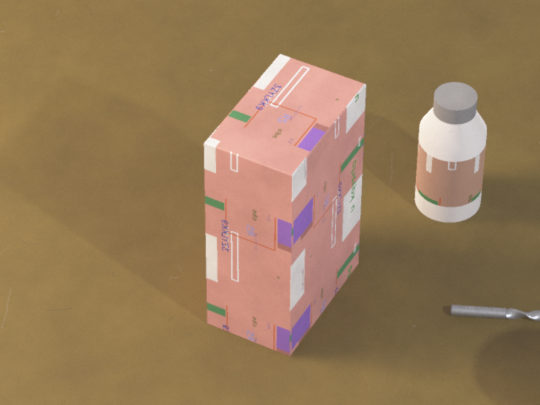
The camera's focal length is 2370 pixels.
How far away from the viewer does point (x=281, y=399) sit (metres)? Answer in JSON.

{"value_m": 1.56}

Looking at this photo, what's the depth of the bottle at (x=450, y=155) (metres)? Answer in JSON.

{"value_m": 1.64}

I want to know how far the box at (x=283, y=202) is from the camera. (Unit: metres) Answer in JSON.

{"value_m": 1.49}

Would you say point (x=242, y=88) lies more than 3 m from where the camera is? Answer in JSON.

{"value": false}

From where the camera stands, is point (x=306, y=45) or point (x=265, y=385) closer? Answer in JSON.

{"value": "point (x=265, y=385)"}

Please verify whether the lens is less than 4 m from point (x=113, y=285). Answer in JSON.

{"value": true}

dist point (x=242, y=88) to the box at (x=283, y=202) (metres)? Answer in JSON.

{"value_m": 0.31}

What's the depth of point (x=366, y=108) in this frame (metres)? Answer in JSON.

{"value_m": 1.77}

